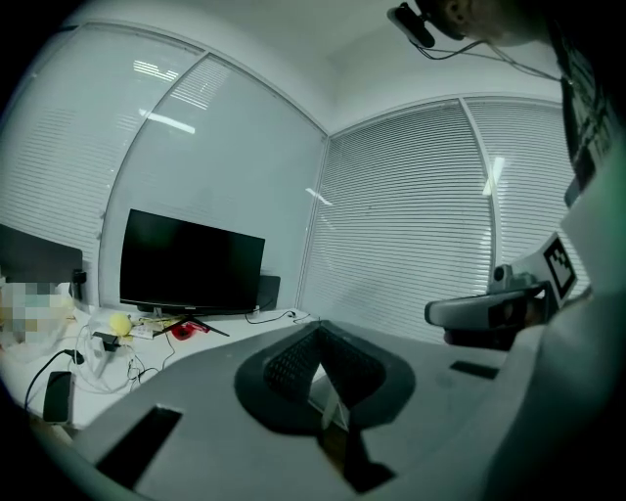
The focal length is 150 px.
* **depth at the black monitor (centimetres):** 48.5
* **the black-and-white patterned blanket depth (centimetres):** Can't see any black-and-white patterned blanket.
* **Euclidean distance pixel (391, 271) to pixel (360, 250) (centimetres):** 21.9
